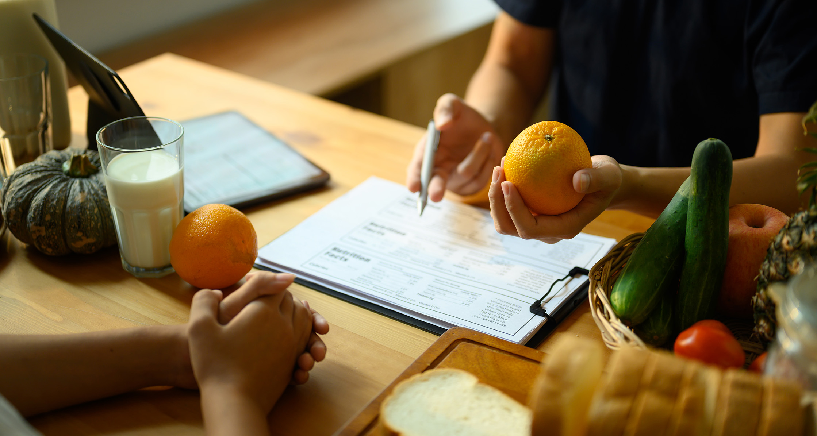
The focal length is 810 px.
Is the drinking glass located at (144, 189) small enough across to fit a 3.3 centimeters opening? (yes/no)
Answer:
no
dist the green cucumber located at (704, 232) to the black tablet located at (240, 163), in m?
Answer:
0.560 meters or so.
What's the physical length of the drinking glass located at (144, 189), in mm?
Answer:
148 millimeters or so.
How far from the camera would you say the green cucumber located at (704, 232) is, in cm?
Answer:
Roughly 63.7 centimeters from the viewpoint.
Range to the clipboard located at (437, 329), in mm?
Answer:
700 millimeters, roughly.
